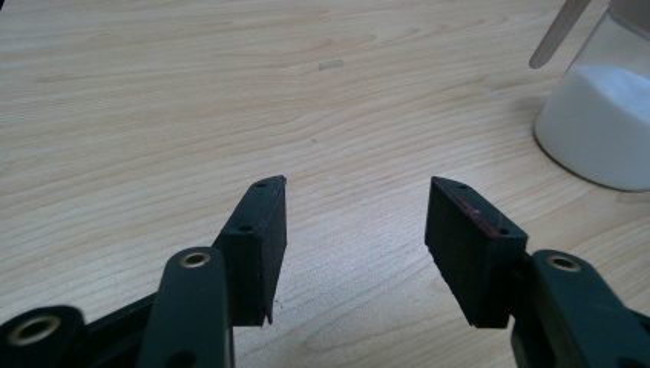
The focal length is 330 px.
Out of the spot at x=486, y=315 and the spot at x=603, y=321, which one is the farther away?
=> The farther one is the spot at x=486, y=315.
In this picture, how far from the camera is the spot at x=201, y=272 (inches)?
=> Maybe 2.5 in.
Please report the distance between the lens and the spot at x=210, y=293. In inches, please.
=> About 2.2 in from the camera.
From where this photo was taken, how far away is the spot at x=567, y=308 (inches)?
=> Roughly 2.1 in.
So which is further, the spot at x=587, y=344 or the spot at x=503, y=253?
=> That's the spot at x=503, y=253.
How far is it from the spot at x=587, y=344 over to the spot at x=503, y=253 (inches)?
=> About 1.0 in.
